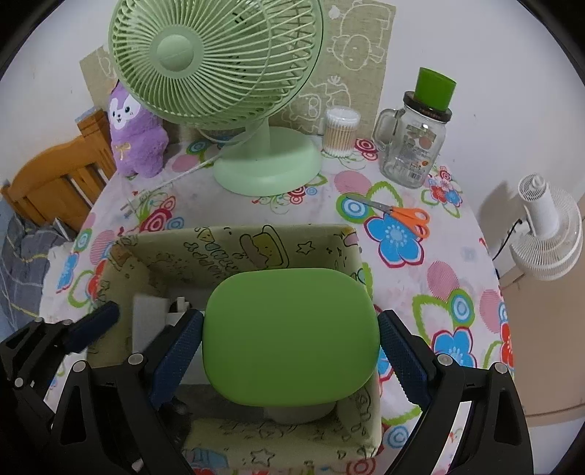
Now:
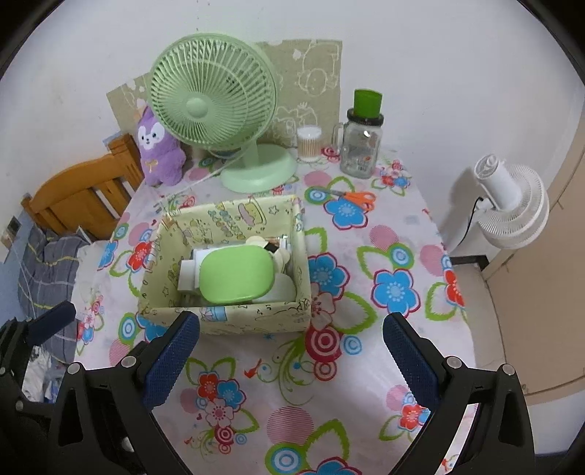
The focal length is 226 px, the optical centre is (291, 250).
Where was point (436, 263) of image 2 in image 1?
[494, 315]
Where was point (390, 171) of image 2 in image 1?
[439, 180]
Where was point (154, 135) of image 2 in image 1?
[127, 110]
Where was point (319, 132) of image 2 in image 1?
[356, 117]
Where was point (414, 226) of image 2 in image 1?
[472, 263]
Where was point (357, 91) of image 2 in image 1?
[423, 70]
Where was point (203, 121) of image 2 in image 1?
[184, 77]
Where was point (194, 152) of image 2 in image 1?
[182, 133]
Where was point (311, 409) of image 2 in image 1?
out of view
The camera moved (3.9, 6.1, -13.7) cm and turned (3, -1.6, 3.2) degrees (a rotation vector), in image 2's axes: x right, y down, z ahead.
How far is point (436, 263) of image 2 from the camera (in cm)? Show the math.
In image 1: (494, 315)
Lens distortion: too large to triangulate
Depth by eye ~ 32.6 cm
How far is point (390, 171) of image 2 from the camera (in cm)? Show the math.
In image 1: (439, 180)
Lens distortion: too large to triangulate
Depth by eye ~ 46.5 cm
